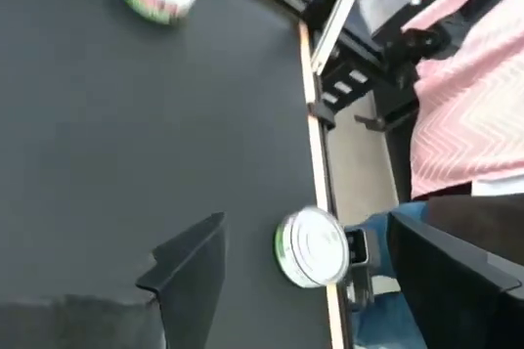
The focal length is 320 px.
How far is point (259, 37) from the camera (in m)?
0.478
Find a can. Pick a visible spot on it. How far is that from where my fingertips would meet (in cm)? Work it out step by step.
Where the fingertips would meet: at (305, 231), depth ≈ 11.0 cm
Can: at (311, 250), depth ≈ 33.2 cm
Ahead = object depth - fingertip depth = 33.2 - 11.0 = 22.2 cm
Right of the fingertips ≈ 2.7 cm
Down from the fingertips ≈ 5.9 cm
Total distance = √(ahead² + right² + down²) = √(22.2² + 2.7² + 5.9²) = 23.1 cm
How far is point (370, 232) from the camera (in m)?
0.379
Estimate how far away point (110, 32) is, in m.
0.315
